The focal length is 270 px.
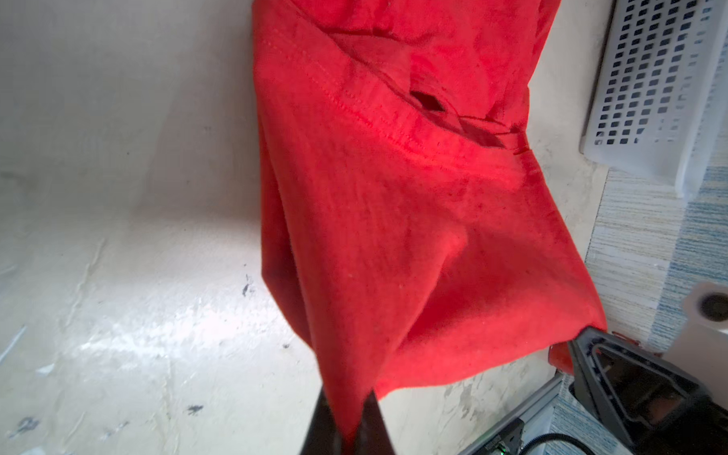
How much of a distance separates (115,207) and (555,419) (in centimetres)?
84.3

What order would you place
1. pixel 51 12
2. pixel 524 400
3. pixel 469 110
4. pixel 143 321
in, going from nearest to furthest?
pixel 51 12, pixel 143 321, pixel 469 110, pixel 524 400

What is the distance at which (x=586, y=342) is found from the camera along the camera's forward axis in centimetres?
22.4

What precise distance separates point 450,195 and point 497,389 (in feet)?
1.12

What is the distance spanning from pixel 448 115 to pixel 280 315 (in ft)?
0.56

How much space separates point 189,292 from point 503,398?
47.3 centimetres

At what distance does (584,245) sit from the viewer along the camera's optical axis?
0.53 m

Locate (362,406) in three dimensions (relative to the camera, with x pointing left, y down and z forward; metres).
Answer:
(0.001, 0.044, 0.072)

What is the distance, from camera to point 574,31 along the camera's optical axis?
1.090ft

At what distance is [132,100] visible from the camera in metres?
0.10

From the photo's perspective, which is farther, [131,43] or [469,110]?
[469,110]

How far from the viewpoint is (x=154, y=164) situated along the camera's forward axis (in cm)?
11.1

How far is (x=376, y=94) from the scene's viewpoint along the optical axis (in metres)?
0.15

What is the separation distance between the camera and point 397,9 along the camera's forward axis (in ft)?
0.50

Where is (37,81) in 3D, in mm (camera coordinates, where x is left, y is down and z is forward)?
(116, -48, 86)

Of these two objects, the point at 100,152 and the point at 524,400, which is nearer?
the point at 100,152

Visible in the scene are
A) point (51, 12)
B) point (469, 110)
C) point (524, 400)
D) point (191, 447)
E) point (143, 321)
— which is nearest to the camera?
point (51, 12)

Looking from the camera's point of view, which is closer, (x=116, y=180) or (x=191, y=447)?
(x=116, y=180)

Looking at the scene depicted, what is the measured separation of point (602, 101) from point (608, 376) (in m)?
0.34

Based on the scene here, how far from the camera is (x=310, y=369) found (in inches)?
7.35

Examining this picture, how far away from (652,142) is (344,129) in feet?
1.34

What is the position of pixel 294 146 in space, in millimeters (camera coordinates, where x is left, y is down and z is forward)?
(32, -34, 119)

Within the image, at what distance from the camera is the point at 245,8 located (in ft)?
0.39
